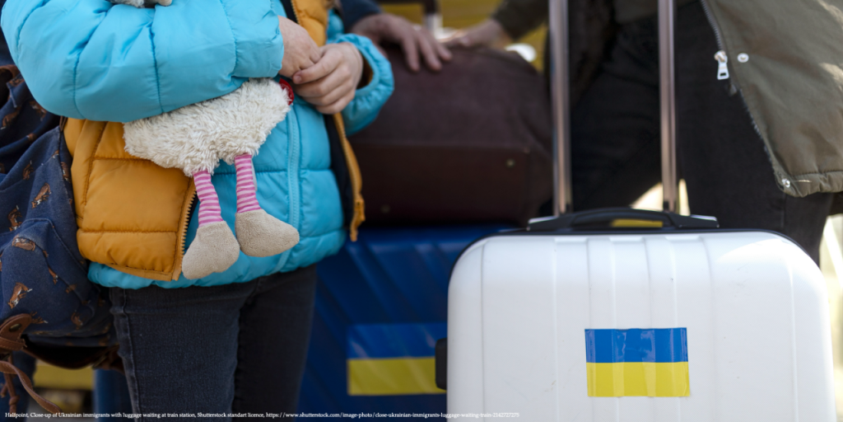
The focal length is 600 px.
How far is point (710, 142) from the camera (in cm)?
77.8
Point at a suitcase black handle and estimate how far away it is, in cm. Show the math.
Location: (620, 216)
Edges: (530, 221), (715, 219)
Apparent size = sqrt((715 - 530)^2 + (221 - 219)^2) = 185 px
Physical size ≈ 21.9 cm
Distance = focal length * physical size / apparent size = 600 * 21.9 / 185 = 71.0 cm
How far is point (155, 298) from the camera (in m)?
0.581
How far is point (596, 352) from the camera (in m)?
0.616
